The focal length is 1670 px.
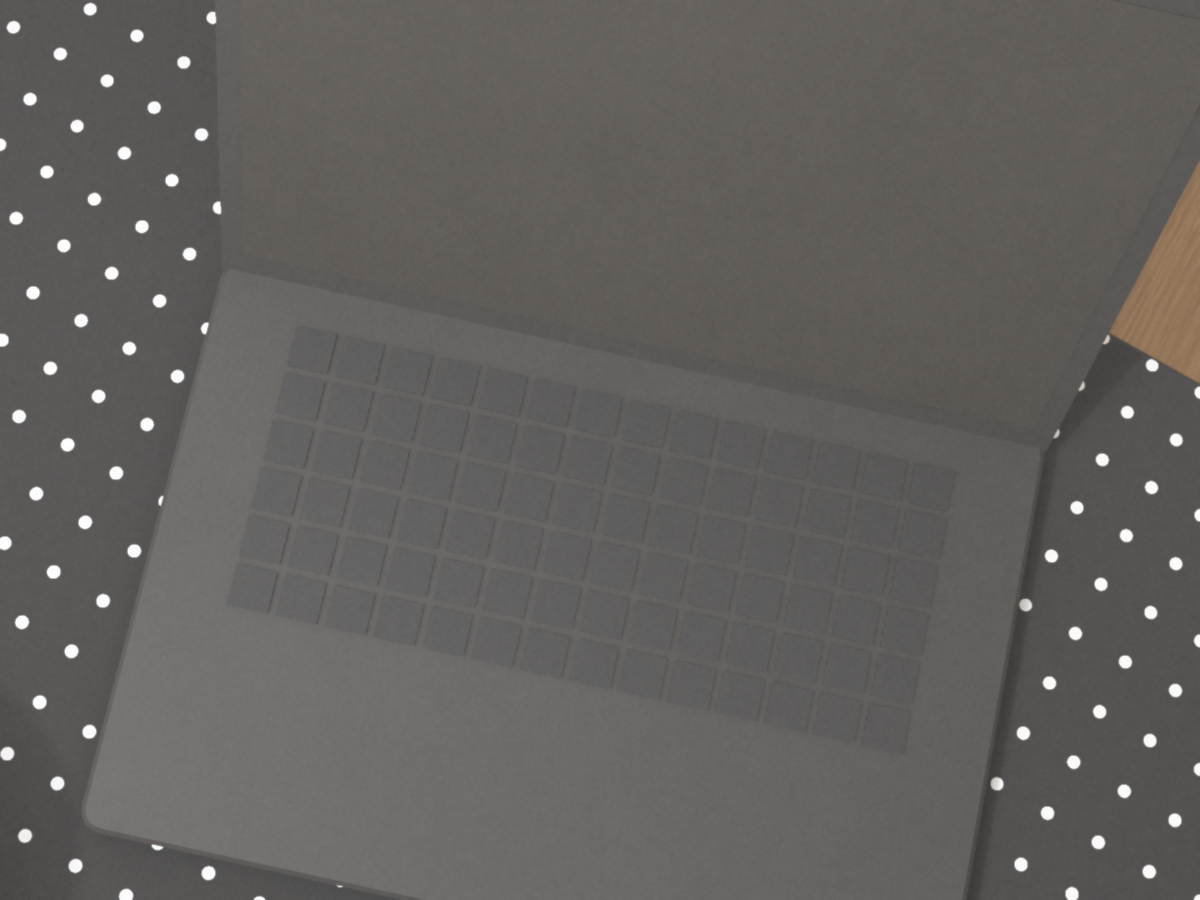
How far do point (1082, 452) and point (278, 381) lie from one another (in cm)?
32.0

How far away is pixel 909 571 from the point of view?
0.65 m

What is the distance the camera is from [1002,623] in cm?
64.5

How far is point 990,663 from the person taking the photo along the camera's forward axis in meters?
0.64

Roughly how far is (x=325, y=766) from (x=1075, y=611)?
29.7cm

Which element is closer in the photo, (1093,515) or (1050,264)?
(1050,264)

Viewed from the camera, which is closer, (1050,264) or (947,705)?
(1050,264)

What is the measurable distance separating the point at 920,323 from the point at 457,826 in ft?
0.83

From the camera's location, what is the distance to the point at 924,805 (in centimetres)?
63.3

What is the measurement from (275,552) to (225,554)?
0.75 inches

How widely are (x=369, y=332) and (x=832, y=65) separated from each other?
0.701 ft

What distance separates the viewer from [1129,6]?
51.3 cm

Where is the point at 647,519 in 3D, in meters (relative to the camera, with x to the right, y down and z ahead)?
(0.018, 0.027, 0.646)

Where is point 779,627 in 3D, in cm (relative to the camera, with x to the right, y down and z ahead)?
(6.9, 6.8, 64.2)

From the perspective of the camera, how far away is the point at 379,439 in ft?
2.12

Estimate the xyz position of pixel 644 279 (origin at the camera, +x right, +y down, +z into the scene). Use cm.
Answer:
(1.7, -6.4, 62.5)

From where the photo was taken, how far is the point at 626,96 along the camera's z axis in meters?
0.57

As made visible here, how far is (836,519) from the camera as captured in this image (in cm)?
64.8

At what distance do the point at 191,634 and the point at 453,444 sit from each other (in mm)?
122

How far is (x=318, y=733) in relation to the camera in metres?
0.63
